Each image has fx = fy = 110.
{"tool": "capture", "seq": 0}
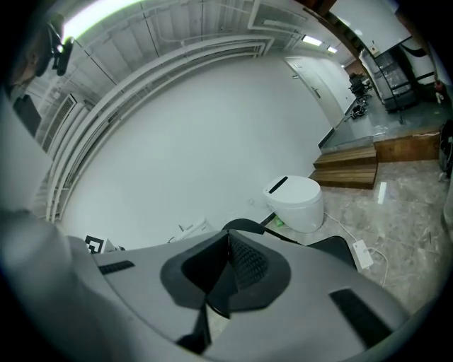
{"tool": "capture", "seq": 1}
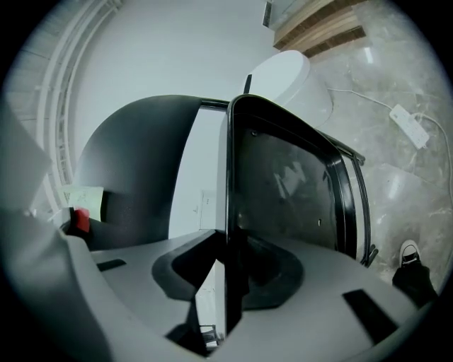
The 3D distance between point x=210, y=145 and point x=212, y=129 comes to 0.5 ft.
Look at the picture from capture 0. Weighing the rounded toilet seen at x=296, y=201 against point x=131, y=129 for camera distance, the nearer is the rounded toilet seen at x=296, y=201.
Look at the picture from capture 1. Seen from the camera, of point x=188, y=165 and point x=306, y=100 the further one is point x=188, y=165.
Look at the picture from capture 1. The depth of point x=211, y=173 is 3.8 ft.
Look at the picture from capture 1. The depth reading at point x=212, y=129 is 3.3 ft.
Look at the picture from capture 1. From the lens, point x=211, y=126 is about 3.3 ft away.
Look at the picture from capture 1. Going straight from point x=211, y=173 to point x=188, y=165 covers 0.9 ft.
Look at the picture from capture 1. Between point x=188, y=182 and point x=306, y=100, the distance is 4.0 ft.
